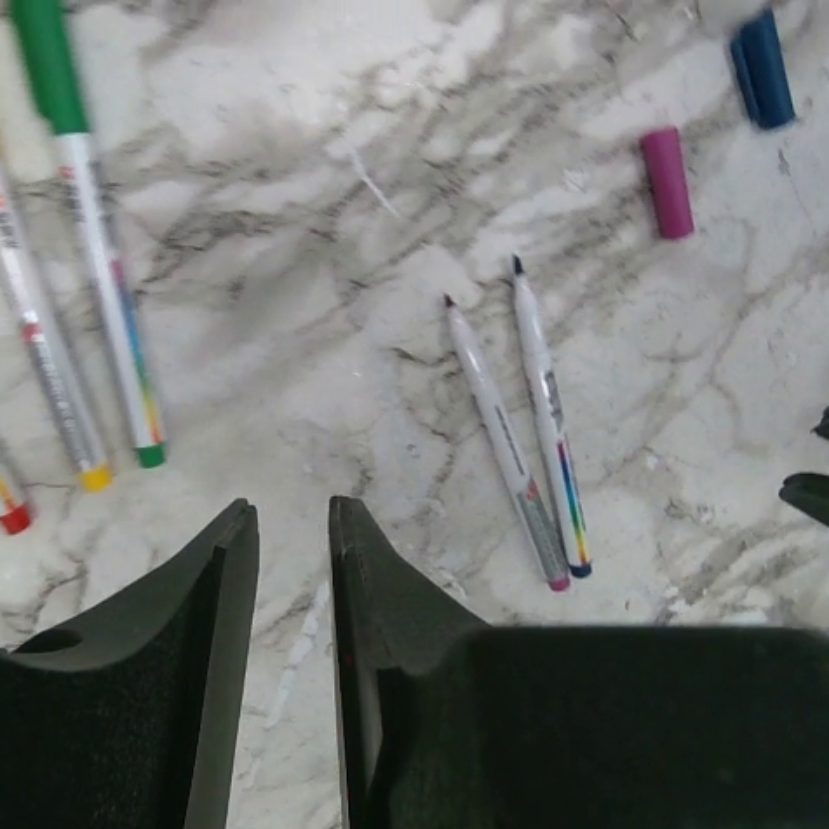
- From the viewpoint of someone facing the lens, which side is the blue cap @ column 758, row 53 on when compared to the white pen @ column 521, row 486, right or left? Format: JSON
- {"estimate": "left"}
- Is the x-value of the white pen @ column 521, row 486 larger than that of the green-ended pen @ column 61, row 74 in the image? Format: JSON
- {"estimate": "yes"}
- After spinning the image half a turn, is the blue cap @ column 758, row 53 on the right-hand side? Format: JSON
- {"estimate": "no"}
